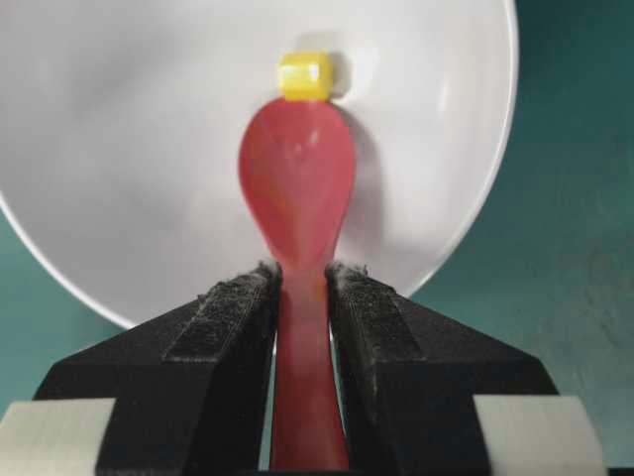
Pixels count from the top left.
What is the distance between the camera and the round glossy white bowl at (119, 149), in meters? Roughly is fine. 0.22
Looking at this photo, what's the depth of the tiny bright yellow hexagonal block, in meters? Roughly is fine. 0.21
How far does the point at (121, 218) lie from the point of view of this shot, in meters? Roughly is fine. 0.21
